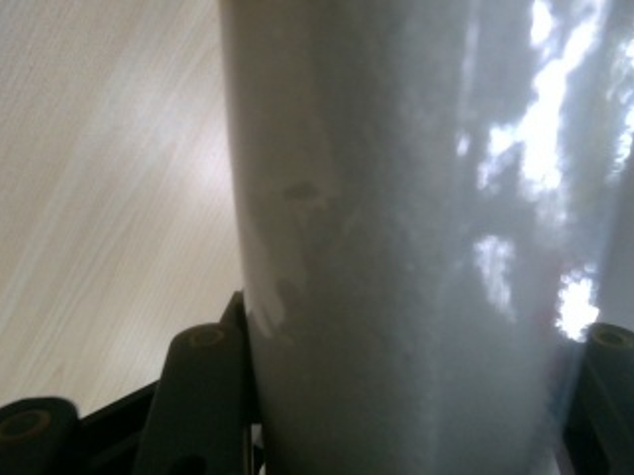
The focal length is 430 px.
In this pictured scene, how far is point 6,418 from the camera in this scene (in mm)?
65

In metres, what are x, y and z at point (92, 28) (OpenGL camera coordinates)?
(-0.090, 0.084, -0.178)

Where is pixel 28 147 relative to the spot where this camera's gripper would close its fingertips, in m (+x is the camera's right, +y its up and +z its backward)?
(-0.128, 0.042, -0.063)

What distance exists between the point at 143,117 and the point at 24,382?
15.1cm

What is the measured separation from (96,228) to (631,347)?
23.3 cm

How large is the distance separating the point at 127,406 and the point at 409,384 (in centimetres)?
4.8

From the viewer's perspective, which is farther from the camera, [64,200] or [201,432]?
[64,200]

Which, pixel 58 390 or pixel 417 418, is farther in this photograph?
pixel 58 390

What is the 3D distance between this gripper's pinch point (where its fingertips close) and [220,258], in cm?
30.6

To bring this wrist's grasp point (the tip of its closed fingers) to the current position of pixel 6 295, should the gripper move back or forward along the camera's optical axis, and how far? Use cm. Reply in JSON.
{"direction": "forward", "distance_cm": 8.5}

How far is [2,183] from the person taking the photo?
0.172 metres

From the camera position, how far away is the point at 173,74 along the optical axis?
234 mm

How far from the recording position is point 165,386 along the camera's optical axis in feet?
0.222

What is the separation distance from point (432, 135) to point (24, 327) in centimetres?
23.1

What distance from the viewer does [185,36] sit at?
23.0 centimetres

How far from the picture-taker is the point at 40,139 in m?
0.178

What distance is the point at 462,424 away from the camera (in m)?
0.063

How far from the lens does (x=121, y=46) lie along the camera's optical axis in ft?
0.641

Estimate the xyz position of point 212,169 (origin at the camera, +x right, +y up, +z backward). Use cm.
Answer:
(-7.5, 5.0, -31.7)

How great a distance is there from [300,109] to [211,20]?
0.734 feet

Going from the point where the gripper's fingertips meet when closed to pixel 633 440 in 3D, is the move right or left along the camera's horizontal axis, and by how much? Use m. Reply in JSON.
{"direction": "right", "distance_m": 0.027}

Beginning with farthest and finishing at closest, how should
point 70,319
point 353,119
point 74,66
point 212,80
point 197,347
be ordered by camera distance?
point 212,80 → point 70,319 → point 74,66 → point 197,347 → point 353,119

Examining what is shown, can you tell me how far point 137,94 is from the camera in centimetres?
21.6

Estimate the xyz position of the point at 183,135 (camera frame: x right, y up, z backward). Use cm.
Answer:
(-8.1, 6.2, -26.6)

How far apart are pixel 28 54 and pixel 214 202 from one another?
188 mm

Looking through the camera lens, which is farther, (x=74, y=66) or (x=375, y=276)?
(x=74, y=66)

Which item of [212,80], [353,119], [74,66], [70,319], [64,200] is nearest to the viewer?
[353,119]
